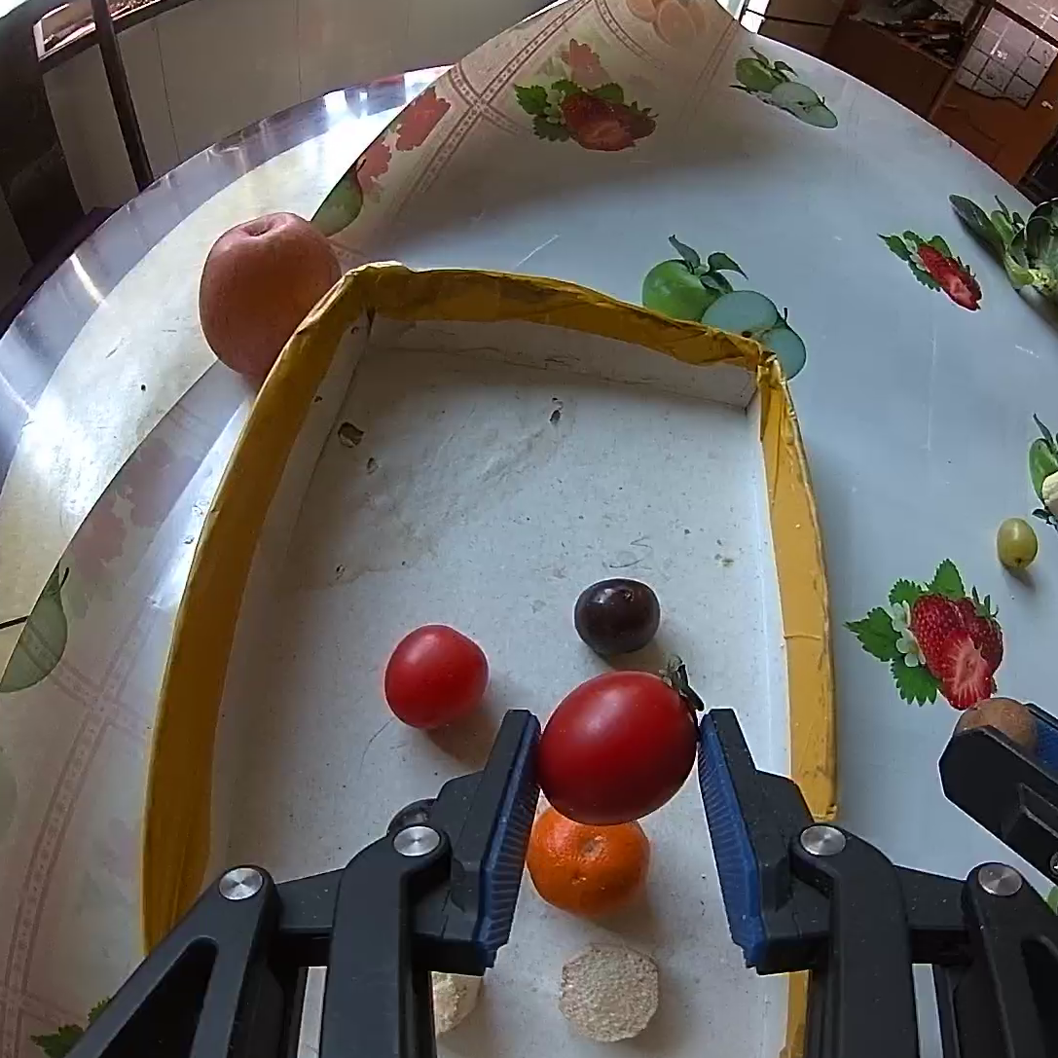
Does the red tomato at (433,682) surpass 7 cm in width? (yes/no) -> no
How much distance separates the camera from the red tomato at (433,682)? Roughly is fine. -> It's 17 cm away.
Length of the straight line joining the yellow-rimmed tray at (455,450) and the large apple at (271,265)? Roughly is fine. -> Around 11 cm, point to point.
